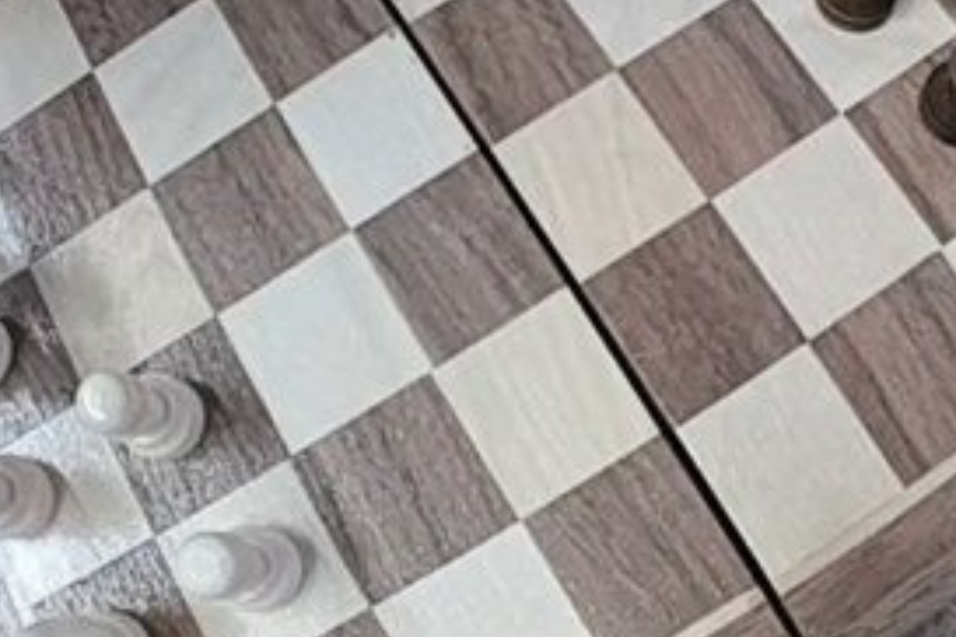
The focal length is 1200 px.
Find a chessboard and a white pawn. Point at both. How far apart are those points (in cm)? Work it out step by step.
Chessboard: at (576, 278), depth ≈ 21.0 cm
White pawn: at (145, 414), depth ≈ 20.5 cm
Offset in the image plane ≈ 8.0 cm
Depth offset = 21.0 - 20.5 = 0.5 cm
Total distance = sqrt(offset in the image plane^2 + depth offset^2) = sqrt(8.0^2 + 0.5^2) = 8.0 cm
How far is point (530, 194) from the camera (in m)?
0.22
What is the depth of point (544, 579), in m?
0.19
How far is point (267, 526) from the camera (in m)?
0.20
